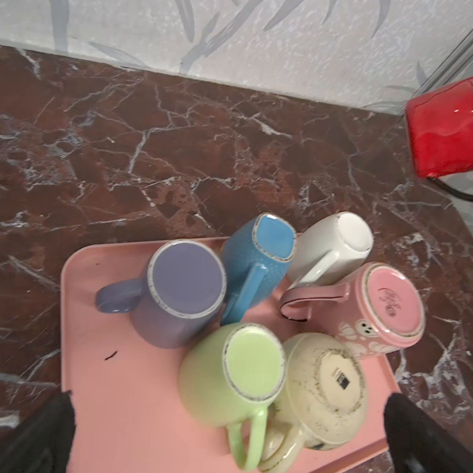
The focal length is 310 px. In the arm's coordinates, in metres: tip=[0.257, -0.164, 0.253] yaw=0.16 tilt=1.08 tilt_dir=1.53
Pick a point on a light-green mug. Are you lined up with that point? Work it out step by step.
Light-green mug: at (232, 371)
Where the gripper would land if lowered straight down: (137, 442)
Gap right in the picture ≈ 0.054 m
Gap up in the picture ≈ 0.042 m
Picture right, in the arm's axes = (cos(yaw), sin(yaw)) = (cos(0.16), sin(0.16)) = (0.987, 0.159)
Picture up, in the arm's axes = (-sin(yaw), cos(yaw)) = (-0.159, 0.987)
Move = gap right · picture right + gap up · picture up = 0.054 · (0.987, 0.159) + 0.042 · (-0.159, 0.987) = (0.047, 0.050) m
New position = tip + move = (0.257, -0.164) + (0.047, 0.050) = (0.304, -0.114) m
Distance to move = √(0.047² + 0.050²) = 0.069 m
Lined up (within 0.02 m)? 0.069 ≥ 0.02, so no
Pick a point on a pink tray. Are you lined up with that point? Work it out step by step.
Pink tray: at (153, 462)
Where the gripper would land if lowered straight down: (137, 442)
Gap right in the picture ≈ 0.017 m
Gap up in the picture ≈ -0.015 m
Picture right, in the arm's axes = (cos(yaw), sin(yaw)) = (cos(0.16), sin(0.16)) = (0.987, 0.159)
Picture up, in the arm's axes = (-sin(yaw), cos(yaw)) = (-0.159, 0.987)
Move = gap right · picture right + gap up · picture up = 0.017 · (0.987, 0.159) + (-0.015) · (-0.159, 0.987) = (0.019, -0.012) m
New position = tip + move = (0.257, -0.164) + (0.019, -0.012) = (0.276, -0.176) m
Distance to move = √(0.019² + (-0.012)²) = 0.022 m
Lined up (within 0.02 m)? 0.022 ≥ 0.02, so no
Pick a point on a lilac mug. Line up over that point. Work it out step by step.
Lilac mug: at (171, 300)
Where the gripper would land if lowered straight down: (137, 442)
Gap right in the picture ≈ 0.003 m
Gap up in the picture ≈ 0.096 m
Picture right, in the arm's axes = (cos(yaw), sin(yaw)) = (cos(0.16), sin(0.16)) = (0.987, 0.159)
Picture up, in the arm's axes = (-sin(yaw), cos(yaw)) = (-0.159, 0.987)
Move = gap right · picture right + gap up · picture up = 0.003 · (0.987, 0.159) + 0.096 · (-0.159, 0.987) = (-0.012, 0.095) m
New position = tip + move = (0.257, -0.164) + (-0.012, 0.095) = (0.245, -0.069) m
Distance to move = √((-0.012)² + 0.095²) = 0.096 m
Lined up already (within 0.02 m)? 0.096 ≥ 0.02, so no
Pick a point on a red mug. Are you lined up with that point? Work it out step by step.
Red mug: at (466, 118)
Where the gripper would land if lowered straight down: (137, 442)
Gap right in the picture ≈ 0.226 m
Gap up in the picture ≈ 0.229 m
Picture right, in the arm's axes = (cos(yaw), sin(yaw)) = (cos(0.16), sin(0.16)) = (0.987, 0.159)
Picture up, in the arm's axes = (-sin(yaw), cos(yaw)) = (-0.159, 0.987)
Move = gap right · picture right + gap up · picture up = 0.226 · (0.987, 0.159) + 0.229 · (-0.159, 0.987) = (0.187, 0.262) m
New position = tip + move = (0.257, -0.164) + (0.187, 0.262) = (0.444, 0.098) m
Distance to move = √(0.187² + 0.262²) = 0.322 m
Lined up (within 0.02 m)? 0.322 ≥ 0.02, so no
